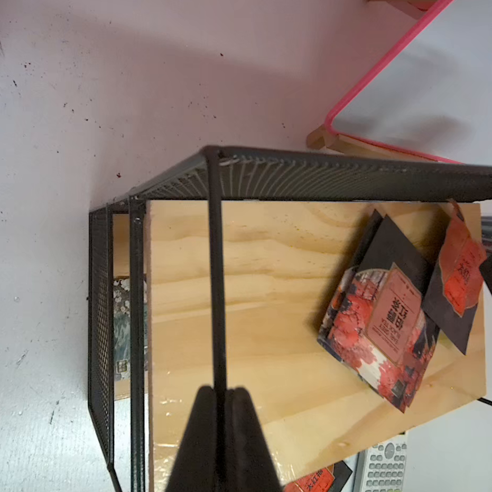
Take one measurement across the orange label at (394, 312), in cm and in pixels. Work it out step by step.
Actual size ≈ 5.0 cm
Edges: (381, 350), (408, 278)
Apparent size = √((408 − 381)² + (350 − 278)²) = 77 px
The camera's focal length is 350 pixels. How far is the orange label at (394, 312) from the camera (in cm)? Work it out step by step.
Depth = focal length × actual size ÷ apparent size = 350 × 5.0 ÷ 77 = 22.7 cm
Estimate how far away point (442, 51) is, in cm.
30.7
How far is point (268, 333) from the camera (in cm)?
20.1
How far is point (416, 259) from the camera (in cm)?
25.0
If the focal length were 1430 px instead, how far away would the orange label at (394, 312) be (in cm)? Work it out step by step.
Depth = focal length × actual size ÷ apparent size = 1430 × 5.0 ÷ 77 = 92.9 cm
